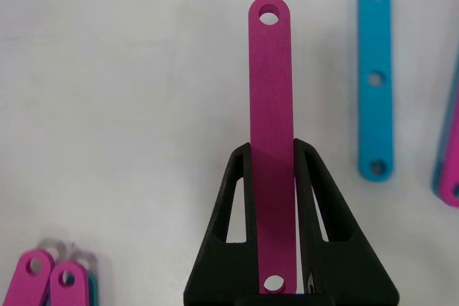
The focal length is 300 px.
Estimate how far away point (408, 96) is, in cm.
17.1
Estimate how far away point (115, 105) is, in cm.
17.7
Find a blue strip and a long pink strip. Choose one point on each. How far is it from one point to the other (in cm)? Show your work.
Blue strip: at (378, 47), depth ≈ 16.6 cm
Long pink strip: at (25, 299), depth ≈ 16.2 cm
Gap in the image plane ≈ 24.3 cm
Depth gap = 16.6 - 16.2 = 0.4 cm
Total distance = sqrt(gap in the image plane^2 + depth gap^2) = sqrt(24.3^2 + 0.4^2) = 24.3 cm
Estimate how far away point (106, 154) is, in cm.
17.6
